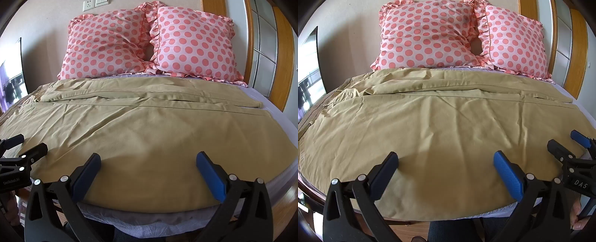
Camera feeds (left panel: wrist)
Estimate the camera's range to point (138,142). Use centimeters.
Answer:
13.3 cm
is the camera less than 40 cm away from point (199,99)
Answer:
yep
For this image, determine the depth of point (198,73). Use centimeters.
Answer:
38.3 cm
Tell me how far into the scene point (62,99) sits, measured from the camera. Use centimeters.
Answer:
23.6 cm
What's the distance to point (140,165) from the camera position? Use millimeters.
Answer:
107 mm
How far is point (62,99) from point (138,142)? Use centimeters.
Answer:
25.5 cm
